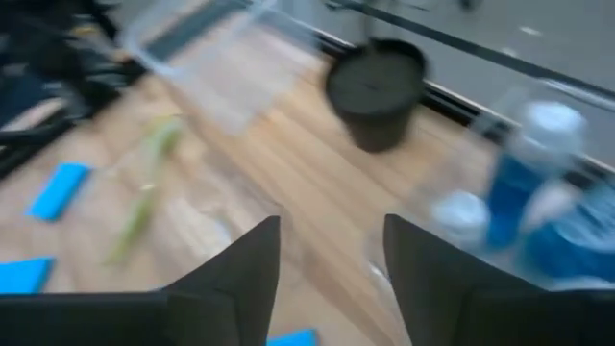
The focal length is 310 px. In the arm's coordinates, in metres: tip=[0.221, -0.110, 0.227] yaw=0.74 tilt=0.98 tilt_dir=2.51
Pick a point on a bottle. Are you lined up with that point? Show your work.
Bottle: at (543, 143)
Where the gripper would land if lowered straight down: (386, 326)
Gap right in the picture ≈ 0.118 m
Gap up in the picture ≈ 0.078 m
Picture right, in the arm's axes = (cos(yaw), sin(yaw)) = (cos(0.74), sin(0.74)) = (0.738, 0.674)
Picture up, in the arm's axes = (-sin(yaw), cos(yaw)) = (-0.674, 0.738)
Move = gap right × picture right + gap up × picture up = 0.118 × (0.738, 0.674) + 0.078 × (-0.674, 0.738) = (0.035, 0.137) m
New position = tip + move = (0.221, -0.110) + (0.035, 0.137) = (0.256, 0.027) m
Distance to move = √(0.035² + 0.137²) = 0.141 m
Lined up (within 0.02 m)? 0.141 ≥ 0.02, so no
